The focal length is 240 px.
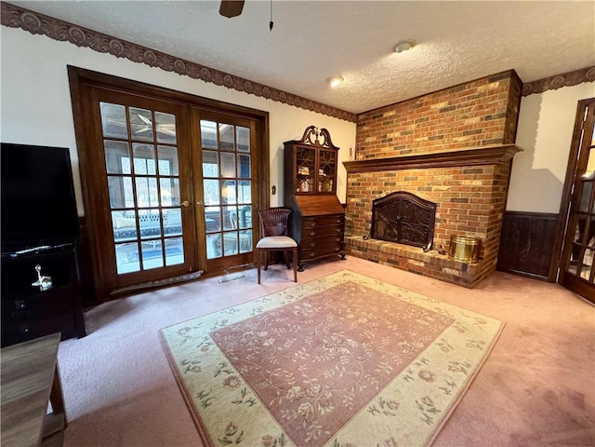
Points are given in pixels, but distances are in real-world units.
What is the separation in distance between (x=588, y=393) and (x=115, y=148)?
3947 millimetres

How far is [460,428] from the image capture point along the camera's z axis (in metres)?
1.18

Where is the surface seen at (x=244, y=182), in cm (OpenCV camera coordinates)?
(-72, -56, 330)

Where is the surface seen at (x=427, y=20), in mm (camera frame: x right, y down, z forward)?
(1001, -1568, 1886)

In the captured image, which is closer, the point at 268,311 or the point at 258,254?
the point at 268,311

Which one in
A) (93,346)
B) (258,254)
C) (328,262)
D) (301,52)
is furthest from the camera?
(328,262)

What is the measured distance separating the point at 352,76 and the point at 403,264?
248 centimetres

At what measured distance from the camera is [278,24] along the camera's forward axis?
1.96 meters

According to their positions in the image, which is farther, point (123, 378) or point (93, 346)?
point (93, 346)

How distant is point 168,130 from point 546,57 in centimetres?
392

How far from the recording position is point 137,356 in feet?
5.48

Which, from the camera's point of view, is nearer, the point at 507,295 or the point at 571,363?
the point at 571,363

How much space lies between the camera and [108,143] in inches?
92.8

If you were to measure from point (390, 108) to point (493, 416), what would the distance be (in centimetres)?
381

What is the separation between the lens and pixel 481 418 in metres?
1.23

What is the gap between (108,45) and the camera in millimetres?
2172

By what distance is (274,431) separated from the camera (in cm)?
116

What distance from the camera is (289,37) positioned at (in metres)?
2.13

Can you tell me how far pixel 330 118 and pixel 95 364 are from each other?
3987 millimetres

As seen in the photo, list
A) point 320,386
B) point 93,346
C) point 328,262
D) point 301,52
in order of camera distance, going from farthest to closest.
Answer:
point 328,262, point 301,52, point 93,346, point 320,386

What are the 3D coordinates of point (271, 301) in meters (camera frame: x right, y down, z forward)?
(-0.26, 0.78, 2.45)

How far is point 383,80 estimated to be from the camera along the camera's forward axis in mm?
2965

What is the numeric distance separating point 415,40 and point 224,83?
6.61 ft
